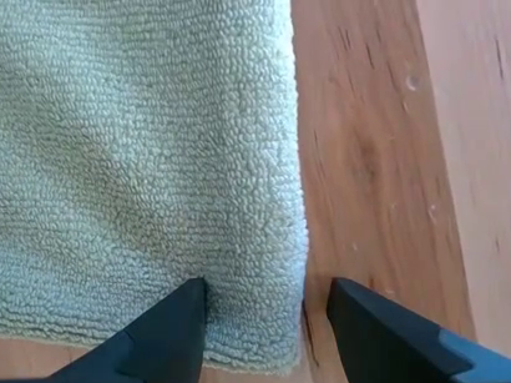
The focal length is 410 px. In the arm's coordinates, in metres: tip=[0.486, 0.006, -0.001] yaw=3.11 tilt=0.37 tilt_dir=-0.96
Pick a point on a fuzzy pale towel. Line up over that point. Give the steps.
Fuzzy pale towel: at (66, 170)
Where the gripper would land: (270, 295)
Gap right in the picture ≈ -0.056 m
Gap up in the picture ≈ 0.033 m
Picture right, in the arm's axes = (cos(yaw), sin(yaw)) = (cos(3.11), sin(3.11)) = (-1.000, 0.032)
Picture up, in the arm's axes = (-sin(yaw), cos(yaw)) = (-0.032, -1.000)
Move = gap right × picture right + gap up × picture up = -0.056 × (-1.000, 0.032) + 0.033 × (-0.032, -1.000) = (0.055, -0.035) m
Goal = tip + move = (0.486, 0.006) + (0.055, -0.035) = (0.541, -0.029) m
Distance to move = √(0.055² + (-0.035)²) = 0.065 m
Lined up before the move (within 0.02 m)? 0.065 ≥ 0.02, so no
